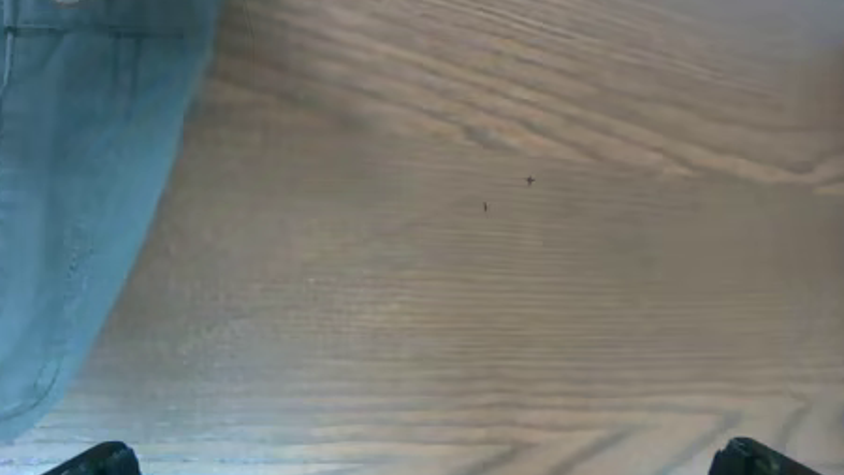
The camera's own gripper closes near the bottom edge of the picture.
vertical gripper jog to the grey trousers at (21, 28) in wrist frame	5.1 centimetres up
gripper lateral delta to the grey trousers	14.2 centimetres left
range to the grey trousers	21.2 centimetres
